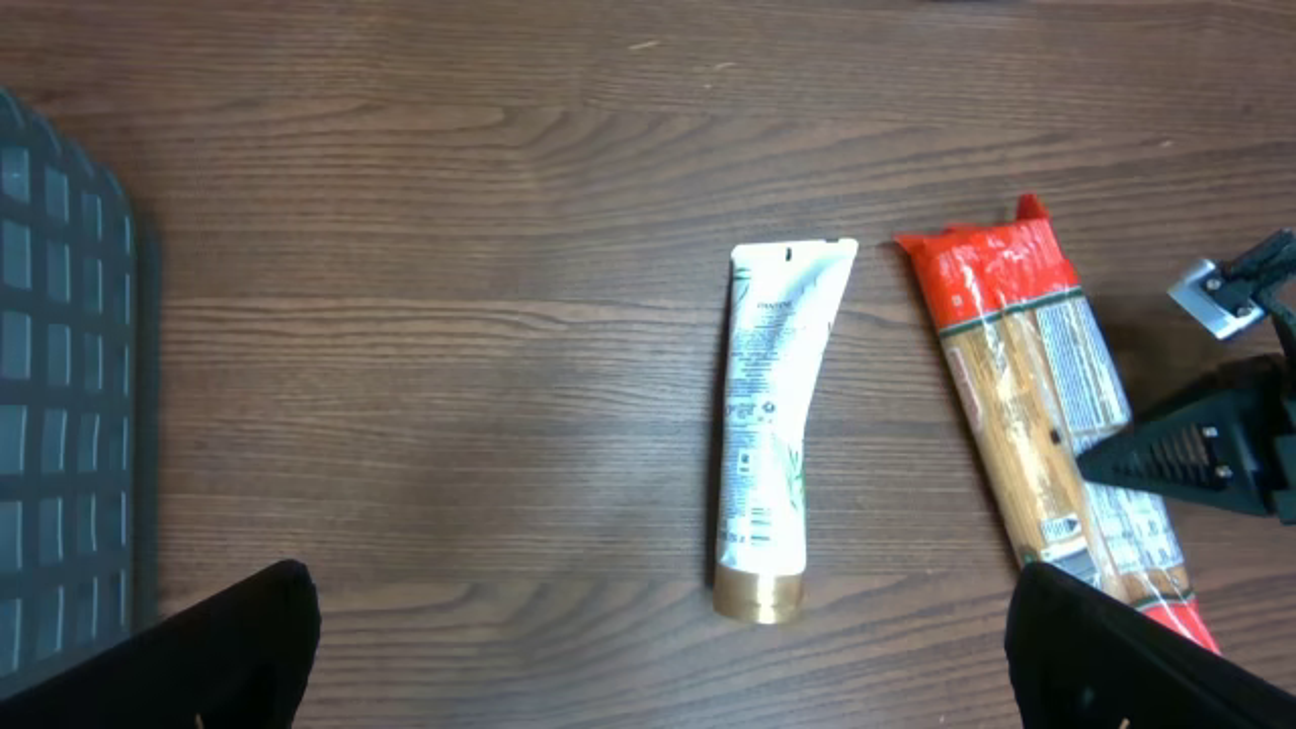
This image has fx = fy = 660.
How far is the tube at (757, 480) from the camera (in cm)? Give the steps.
True size: about 20.9 cm
Edges: (736, 617), (796, 241)
Apparent size = sqrt((796 - 736)^2 + (617 - 241)^2) = 381 px
Distance = focal length * true size / apparent size = 660 * 20.9 / 381 = 36.2 cm
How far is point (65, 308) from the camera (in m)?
0.292
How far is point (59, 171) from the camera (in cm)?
29.3
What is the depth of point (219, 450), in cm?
36.6
